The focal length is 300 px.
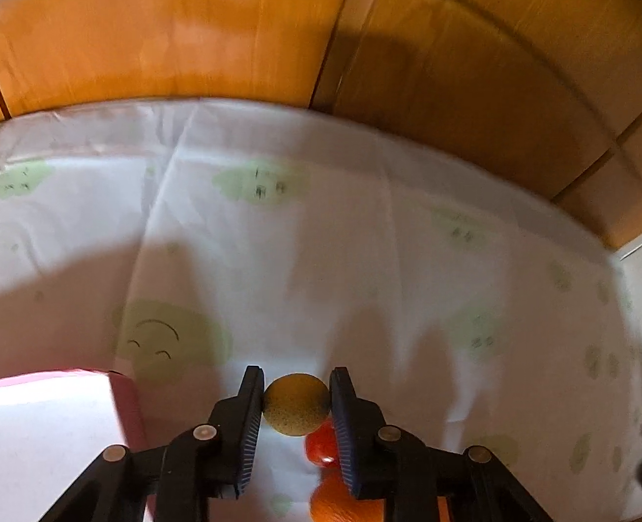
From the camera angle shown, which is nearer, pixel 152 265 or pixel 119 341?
pixel 119 341

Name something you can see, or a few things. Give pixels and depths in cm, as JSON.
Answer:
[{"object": "red tomato", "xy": [319, 447], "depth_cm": 11.8}, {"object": "pink-rimmed white tray", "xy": [119, 380], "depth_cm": 10.2}, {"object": "small round yellow fruit", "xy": [296, 405], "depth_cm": 10.7}, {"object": "orange", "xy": [341, 513], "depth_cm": 9.4}]

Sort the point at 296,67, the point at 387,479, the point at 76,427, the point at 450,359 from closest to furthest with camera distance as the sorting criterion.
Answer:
the point at 387,479
the point at 76,427
the point at 450,359
the point at 296,67

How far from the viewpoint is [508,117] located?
26.1cm

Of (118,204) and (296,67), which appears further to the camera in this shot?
(296,67)

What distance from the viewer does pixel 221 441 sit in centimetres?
6.9

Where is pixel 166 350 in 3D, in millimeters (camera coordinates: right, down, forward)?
(-77, 44, 133)

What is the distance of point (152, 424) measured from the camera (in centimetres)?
11.3

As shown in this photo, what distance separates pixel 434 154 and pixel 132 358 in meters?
0.318

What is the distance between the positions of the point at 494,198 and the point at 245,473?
34.2 cm

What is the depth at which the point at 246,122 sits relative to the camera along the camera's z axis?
22.9 cm

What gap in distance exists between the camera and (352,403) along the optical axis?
0.293 feet

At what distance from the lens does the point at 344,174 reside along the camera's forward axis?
9.04 inches

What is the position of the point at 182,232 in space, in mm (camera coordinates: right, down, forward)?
(-82, -19, 167)

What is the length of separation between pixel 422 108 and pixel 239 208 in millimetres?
215

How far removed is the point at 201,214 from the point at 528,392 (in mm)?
288

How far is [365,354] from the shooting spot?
0.546 ft

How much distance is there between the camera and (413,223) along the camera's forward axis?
229 millimetres
